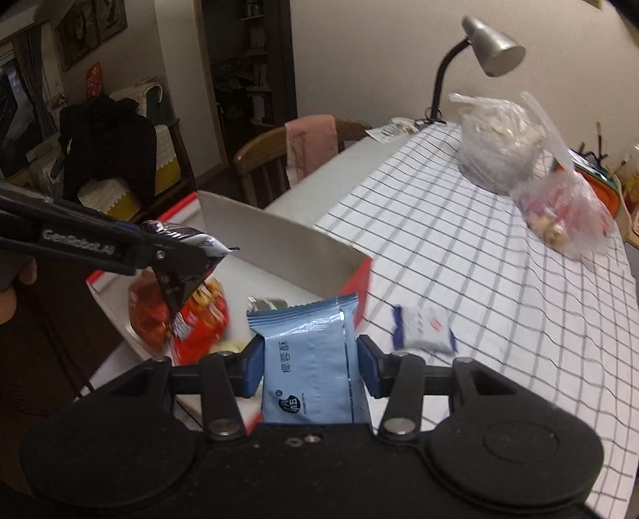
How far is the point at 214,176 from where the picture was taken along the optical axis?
6.952 feet

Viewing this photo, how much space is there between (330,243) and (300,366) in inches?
8.18

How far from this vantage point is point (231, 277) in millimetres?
428

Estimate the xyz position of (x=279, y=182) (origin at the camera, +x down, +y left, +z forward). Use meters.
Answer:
(-0.259, 0.101, 0.837)

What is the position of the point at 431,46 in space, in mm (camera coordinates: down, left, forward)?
(-734, -383, 704)

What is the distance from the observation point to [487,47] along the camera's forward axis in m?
0.45

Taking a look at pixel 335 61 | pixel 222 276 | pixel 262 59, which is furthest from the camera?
pixel 262 59

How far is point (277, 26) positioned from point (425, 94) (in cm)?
194.1

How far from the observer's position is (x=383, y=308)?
382 mm

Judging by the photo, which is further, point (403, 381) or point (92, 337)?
point (92, 337)

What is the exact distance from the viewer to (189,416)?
0.29 metres

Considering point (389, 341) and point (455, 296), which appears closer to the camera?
point (389, 341)

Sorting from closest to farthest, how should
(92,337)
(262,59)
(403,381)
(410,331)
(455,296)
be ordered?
(403,381) → (410,331) → (455,296) → (92,337) → (262,59)

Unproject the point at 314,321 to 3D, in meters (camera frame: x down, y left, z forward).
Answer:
(0.023, 0.000, 0.133)

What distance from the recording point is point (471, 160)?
58.4 centimetres

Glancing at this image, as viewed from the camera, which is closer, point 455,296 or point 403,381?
point 403,381

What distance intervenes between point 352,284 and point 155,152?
5.596 feet

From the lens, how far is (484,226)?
49.1 cm

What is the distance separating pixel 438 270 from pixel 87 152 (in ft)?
5.50

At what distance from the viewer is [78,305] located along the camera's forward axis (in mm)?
1286

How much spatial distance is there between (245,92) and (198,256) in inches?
134.03

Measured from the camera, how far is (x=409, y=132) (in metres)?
0.78

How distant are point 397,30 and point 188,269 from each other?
41.12 inches
